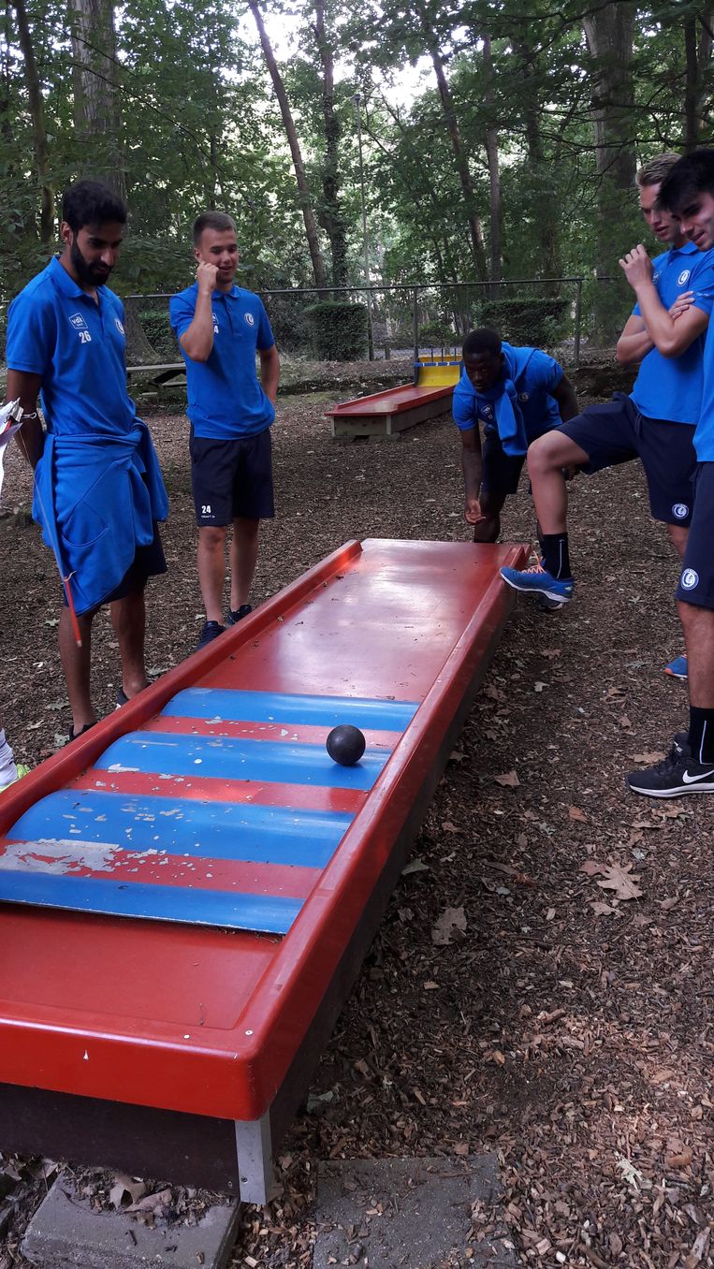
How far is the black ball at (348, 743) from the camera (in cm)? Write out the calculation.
Edge pixels: (346, 724), (346, 767)
Physical span ~ 13.3 cm
Span in pixels = 767 - 724 = 43 px
Focal length ~ 940 px
Distance from the camera = focal length * physical span / span in pixels = 940 * 13.3 / 43 = 290.7 cm
